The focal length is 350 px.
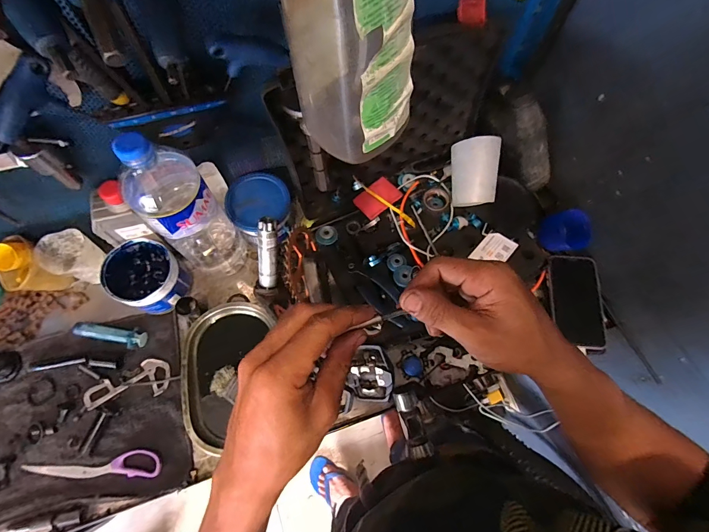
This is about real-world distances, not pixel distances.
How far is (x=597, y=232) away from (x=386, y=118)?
0.535m

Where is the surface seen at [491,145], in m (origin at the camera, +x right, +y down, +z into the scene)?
(0.217, -0.191, 0.564)

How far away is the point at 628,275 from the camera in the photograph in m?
0.549

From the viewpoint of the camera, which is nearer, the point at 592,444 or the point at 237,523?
the point at 237,523

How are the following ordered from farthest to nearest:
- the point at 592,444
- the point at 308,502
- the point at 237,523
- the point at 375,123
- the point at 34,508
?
the point at 308,502
the point at 34,508
the point at 592,444
the point at 237,523
the point at 375,123

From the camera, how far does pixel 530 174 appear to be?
0.599 meters

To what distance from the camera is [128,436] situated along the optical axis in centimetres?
53.3

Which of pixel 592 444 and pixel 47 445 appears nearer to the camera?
pixel 592 444

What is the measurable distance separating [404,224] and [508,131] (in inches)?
8.54

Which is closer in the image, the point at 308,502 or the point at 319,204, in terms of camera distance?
the point at 319,204

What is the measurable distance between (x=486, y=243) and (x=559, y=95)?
0.835 feet

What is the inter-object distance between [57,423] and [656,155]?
3.019 ft

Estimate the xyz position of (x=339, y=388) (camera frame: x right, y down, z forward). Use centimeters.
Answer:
(-1.0, 8.8, 25.5)

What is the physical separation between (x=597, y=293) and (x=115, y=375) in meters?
0.790

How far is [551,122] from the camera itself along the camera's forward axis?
58.5cm

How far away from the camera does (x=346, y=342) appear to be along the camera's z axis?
0.875ft

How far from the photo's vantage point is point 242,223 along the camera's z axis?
0.584 m

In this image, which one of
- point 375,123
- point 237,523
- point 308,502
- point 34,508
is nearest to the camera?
point 375,123

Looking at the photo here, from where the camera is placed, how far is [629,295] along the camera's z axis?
559mm

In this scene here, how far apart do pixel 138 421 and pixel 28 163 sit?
14.97 inches

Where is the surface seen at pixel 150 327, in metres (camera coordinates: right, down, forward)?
(-0.338, 0.102, 0.587)

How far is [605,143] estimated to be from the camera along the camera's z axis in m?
0.521

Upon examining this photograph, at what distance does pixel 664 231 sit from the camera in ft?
1.608
